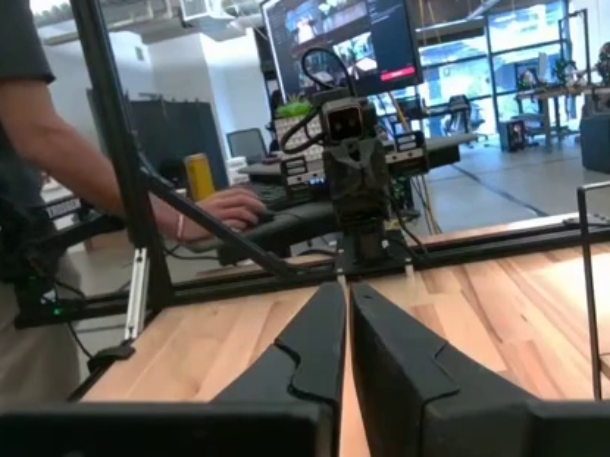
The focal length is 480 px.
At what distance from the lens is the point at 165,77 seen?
4781 mm

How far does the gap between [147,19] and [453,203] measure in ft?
10.916

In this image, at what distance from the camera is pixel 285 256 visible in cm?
100.8

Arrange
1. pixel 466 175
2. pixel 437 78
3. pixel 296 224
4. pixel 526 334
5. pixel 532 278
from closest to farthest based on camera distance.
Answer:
pixel 526 334 < pixel 532 278 < pixel 296 224 < pixel 466 175 < pixel 437 78

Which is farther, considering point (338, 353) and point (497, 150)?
point (497, 150)

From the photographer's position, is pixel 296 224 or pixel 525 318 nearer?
pixel 525 318

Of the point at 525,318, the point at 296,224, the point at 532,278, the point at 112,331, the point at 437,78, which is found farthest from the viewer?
the point at 437,78

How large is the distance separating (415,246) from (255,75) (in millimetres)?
4485

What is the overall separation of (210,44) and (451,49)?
246.7 cm

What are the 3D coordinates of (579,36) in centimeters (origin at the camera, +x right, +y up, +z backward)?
(277.8, 194.5, -474.3)

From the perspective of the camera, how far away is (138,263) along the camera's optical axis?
29.96 inches

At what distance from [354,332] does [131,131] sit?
2.333 feet

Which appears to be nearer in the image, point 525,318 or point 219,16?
point 525,318

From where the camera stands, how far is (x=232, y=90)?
4931 millimetres

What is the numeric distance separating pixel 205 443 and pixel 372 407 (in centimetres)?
5.2

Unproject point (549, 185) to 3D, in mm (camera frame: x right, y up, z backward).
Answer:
(1870, 326, -3630)

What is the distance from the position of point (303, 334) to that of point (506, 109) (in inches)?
214.88

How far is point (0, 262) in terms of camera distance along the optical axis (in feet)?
2.399

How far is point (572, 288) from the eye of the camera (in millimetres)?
585

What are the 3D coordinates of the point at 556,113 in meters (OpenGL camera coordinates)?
(2.584, 1.178, -4.851)

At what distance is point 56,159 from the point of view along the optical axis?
27.31 inches

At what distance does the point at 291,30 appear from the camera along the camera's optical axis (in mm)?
1441

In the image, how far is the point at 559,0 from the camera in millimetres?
4813
